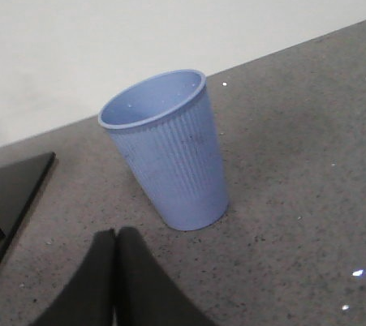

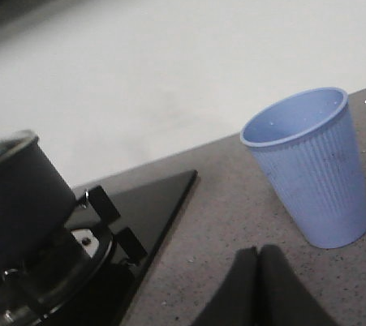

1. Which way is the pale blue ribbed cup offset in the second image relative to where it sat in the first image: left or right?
right
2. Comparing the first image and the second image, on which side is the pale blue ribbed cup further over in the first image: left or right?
left
